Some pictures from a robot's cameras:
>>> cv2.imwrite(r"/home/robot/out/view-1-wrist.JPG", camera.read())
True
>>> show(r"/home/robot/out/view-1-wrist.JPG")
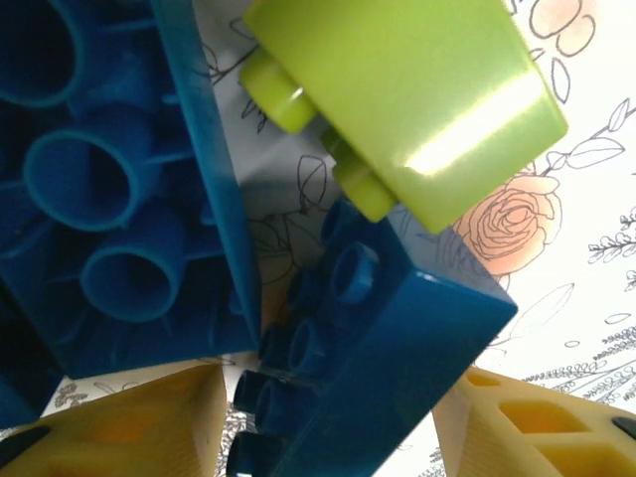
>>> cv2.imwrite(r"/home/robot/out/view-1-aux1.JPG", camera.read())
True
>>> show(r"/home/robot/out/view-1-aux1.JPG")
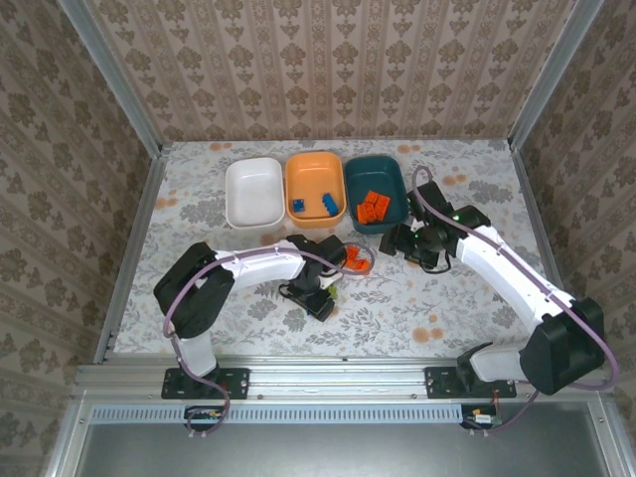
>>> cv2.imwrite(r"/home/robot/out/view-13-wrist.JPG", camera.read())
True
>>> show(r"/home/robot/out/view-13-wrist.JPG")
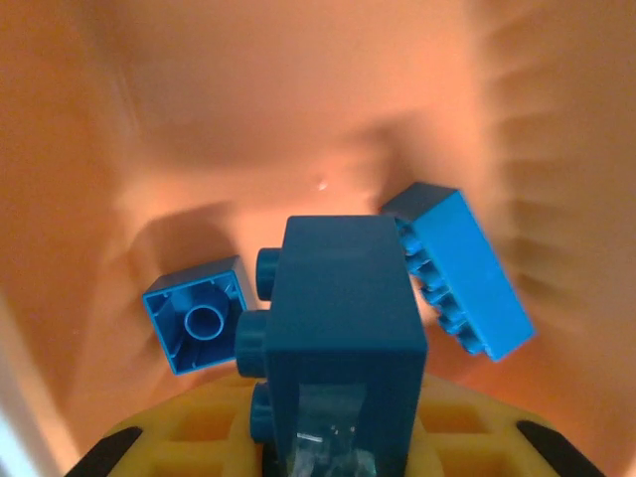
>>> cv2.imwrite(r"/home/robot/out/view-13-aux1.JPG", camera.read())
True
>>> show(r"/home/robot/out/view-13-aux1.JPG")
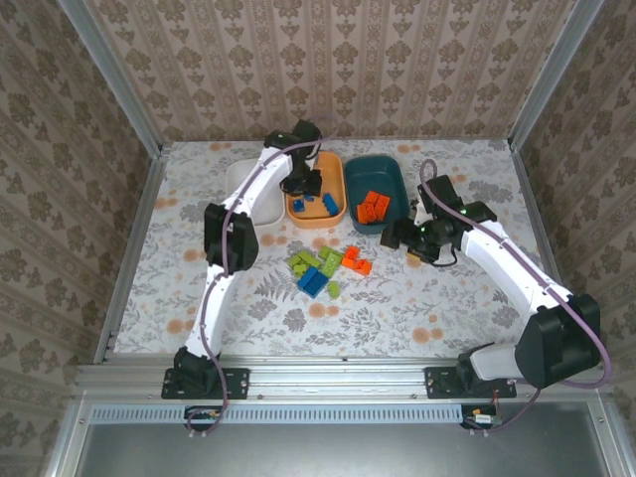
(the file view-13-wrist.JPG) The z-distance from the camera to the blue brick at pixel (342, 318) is 6 cm.
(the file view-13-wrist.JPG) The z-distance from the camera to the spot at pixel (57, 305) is 11 cm.
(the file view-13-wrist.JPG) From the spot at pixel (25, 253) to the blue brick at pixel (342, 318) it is 9 cm.
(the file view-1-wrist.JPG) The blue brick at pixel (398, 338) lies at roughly 5 cm from the camera.
